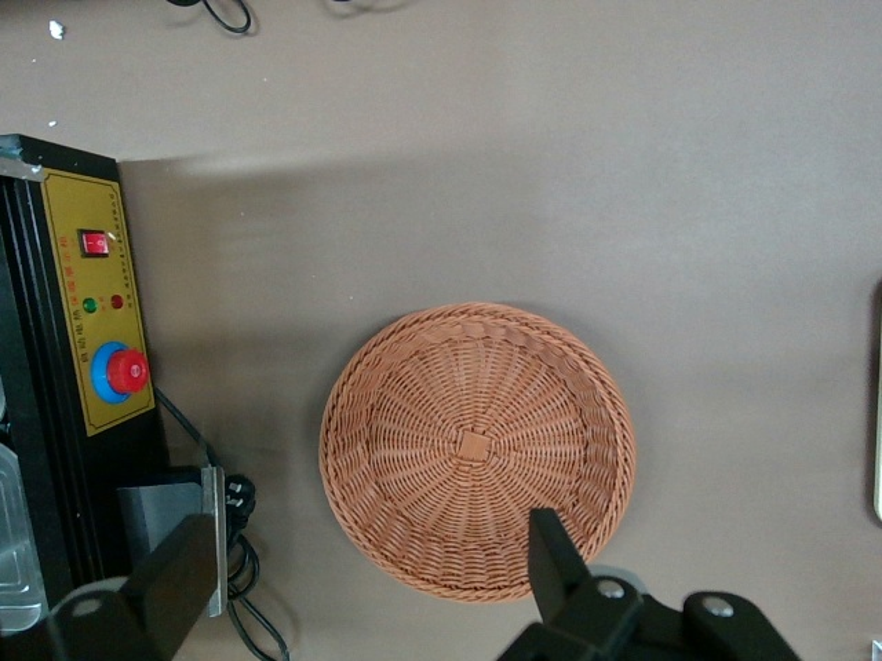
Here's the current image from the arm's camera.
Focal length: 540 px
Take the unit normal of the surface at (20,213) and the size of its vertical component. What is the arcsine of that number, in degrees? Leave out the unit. 43
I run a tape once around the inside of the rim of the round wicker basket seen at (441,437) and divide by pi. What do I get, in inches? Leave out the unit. 10.7
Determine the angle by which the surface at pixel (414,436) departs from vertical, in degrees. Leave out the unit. 89
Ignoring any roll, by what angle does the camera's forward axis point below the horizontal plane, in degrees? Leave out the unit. 80
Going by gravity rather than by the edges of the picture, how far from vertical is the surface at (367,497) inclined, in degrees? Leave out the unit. 36
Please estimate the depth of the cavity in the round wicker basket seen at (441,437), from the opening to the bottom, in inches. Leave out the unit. 1.8
